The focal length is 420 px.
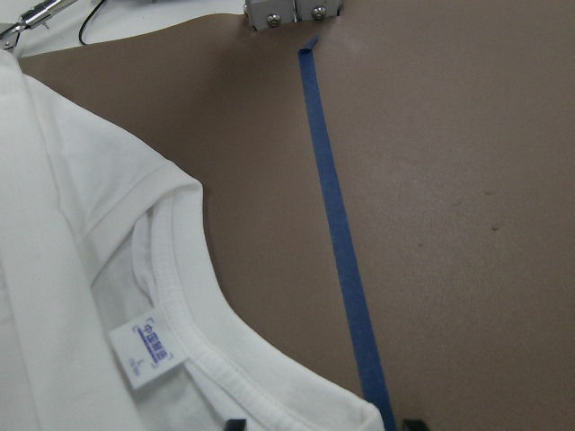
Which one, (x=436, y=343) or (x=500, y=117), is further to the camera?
(x=500, y=117)

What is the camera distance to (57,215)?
0.237 m

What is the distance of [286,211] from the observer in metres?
0.221

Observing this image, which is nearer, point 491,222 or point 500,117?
point 491,222

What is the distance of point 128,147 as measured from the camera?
0.261 meters

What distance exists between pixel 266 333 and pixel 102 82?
22.7cm

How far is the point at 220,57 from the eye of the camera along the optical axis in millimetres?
301

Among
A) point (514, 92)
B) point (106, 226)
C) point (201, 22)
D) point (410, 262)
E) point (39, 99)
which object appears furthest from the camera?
point (201, 22)

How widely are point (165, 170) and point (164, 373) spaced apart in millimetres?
117

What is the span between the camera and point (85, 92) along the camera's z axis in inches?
11.75

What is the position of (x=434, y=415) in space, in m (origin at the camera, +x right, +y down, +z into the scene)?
(0.056, 0.077, 0.159)

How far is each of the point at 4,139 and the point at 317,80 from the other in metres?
0.208

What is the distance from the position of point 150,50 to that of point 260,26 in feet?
0.285

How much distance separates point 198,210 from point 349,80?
131mm

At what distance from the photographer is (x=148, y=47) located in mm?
319

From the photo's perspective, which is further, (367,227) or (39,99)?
(39,99)

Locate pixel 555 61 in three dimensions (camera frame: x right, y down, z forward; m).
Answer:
(0.168, -0.096, 0.260)

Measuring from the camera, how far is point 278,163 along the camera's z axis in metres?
0.240

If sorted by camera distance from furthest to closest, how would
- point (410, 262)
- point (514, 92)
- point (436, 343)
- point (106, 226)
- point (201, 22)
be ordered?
point (201, 22) > point (514, 92) > point (106, 226) > point (410, 262) > point (436, 343)

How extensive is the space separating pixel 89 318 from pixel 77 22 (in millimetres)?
504

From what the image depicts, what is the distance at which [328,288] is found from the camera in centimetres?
19.4

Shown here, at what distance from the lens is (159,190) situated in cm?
23.8

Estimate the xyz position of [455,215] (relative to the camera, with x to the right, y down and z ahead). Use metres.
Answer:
(0.083, 0.001, 0.208)
